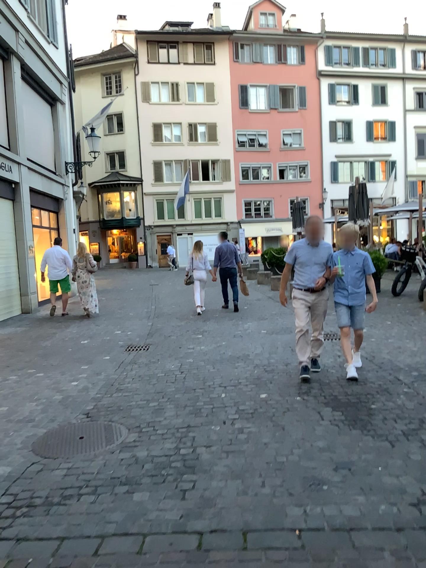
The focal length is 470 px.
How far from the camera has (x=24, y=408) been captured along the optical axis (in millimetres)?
4352

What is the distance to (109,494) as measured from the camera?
106 inches

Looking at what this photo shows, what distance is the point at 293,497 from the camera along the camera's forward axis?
253cm

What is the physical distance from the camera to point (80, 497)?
271 cm

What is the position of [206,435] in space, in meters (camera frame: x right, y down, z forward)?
(-0.04, 1.16, 3.47)

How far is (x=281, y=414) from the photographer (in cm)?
379

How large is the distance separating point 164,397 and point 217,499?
1981mm

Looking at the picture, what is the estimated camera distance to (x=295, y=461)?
9.67 feet

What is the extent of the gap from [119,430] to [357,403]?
1.97 metres

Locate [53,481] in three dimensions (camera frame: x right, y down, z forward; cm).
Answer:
(-99, 126, 293)

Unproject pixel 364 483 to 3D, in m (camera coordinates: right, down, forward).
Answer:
(0.85, 1.15, 2.64)

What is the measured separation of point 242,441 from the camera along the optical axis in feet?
10.8

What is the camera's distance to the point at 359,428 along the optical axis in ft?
11.3

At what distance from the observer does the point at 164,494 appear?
8.68 ft
